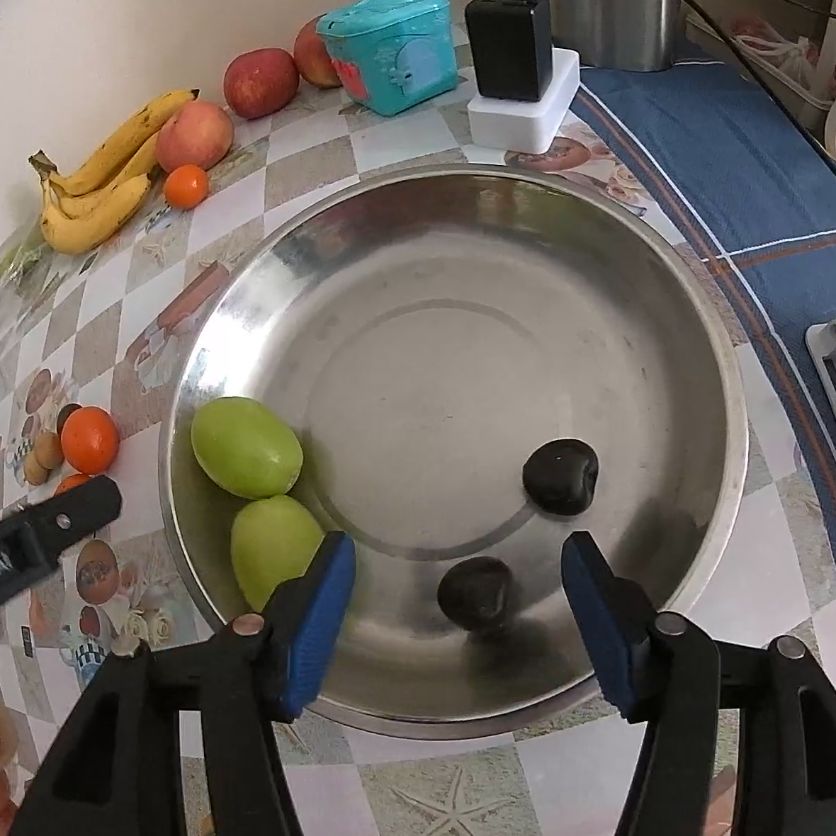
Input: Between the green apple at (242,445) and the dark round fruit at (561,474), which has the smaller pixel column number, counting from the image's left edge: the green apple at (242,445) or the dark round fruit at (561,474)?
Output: the green apple
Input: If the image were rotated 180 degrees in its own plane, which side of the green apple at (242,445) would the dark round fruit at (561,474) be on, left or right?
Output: left
